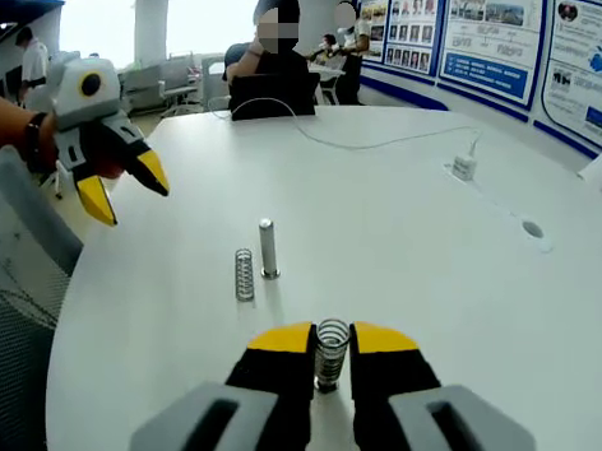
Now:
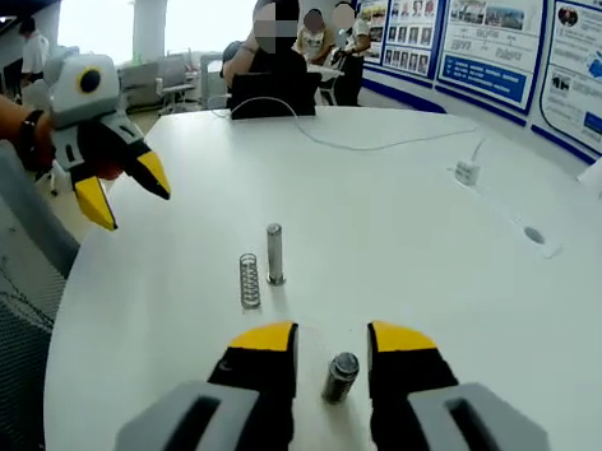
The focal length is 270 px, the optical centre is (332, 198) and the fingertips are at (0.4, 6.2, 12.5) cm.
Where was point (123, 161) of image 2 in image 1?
[124, 160]
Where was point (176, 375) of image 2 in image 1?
[180, 373]
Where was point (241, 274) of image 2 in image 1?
[236, 268]
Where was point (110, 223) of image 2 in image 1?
[110, 219]
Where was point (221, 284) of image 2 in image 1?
[217, 278]
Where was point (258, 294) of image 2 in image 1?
[252, 288]
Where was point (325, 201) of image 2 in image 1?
[321, 198]
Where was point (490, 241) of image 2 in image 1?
[485, 236]
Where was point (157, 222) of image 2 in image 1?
[157, 219]
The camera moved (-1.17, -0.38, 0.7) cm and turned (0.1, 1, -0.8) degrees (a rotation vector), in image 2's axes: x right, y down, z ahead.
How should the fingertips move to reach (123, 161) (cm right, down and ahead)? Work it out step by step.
Match in image 1: (124, 160)
Lens distortion: too large to triangulate
Estimated depth ≈ 18.6 cm
Right of the camera ≈ -18.8 cm
Down from the camera ≈ -3.3 cm
Offset = (right, down, depth) − fingertips = (-18.8, -3.3, 18.6) − (0.4, 6.2, 12.5) = (-19.2, -9.5, 6.1) cm
Would the fingertips close on that exact spot? no
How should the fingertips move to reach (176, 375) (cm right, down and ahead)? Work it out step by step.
Match in image 1: (180, 373)
Lens distortion: too large to triangulate
Estimated depth ≈ 13.2 cm
Right of the camera ≈ -10.7 cm
Down from the camera ≈ 12.2 cm
Offset = (right, down, depth) − fingertips = (-10.7, 12.2, 13.2) − (0.4, 6.2, 12.5) = (-11.1, 6.0, 0.7) cm
Would the fingertips close on that exact spot? no
